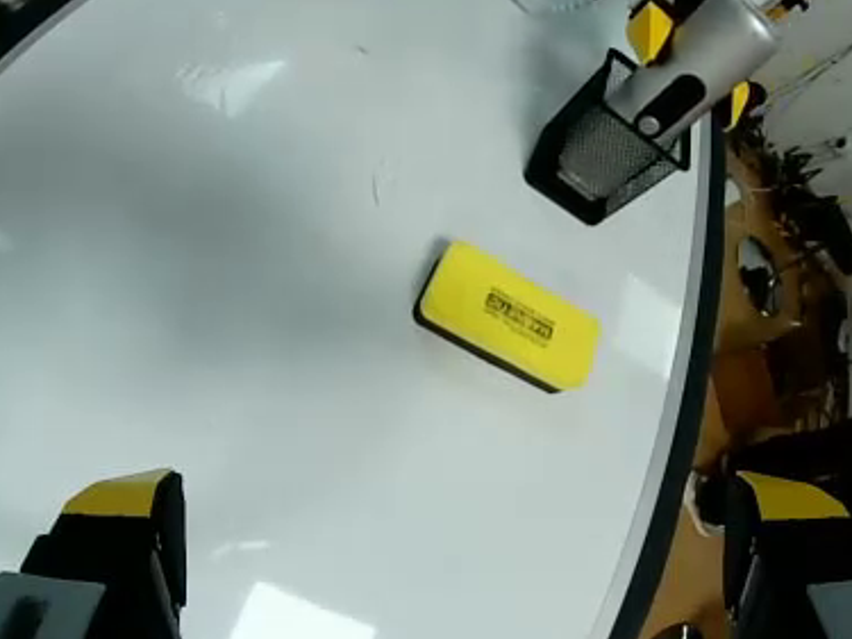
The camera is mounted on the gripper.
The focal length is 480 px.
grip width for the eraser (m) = 0.052
